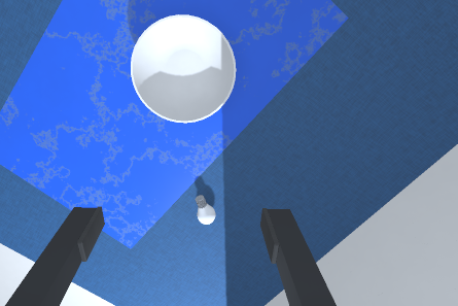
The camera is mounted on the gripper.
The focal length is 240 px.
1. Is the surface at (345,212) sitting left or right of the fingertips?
It's right for the surface at (345,212).
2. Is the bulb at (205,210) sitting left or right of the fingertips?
It's right for the bulb at (205,210).
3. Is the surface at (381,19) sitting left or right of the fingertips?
It's right for the surface at (381,19).
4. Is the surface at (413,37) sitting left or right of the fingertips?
It's right for the surface at (413,37).
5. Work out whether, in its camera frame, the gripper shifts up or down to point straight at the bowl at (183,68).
In the picture, up.
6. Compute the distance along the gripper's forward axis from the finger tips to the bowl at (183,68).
Roughly 27.6cm.
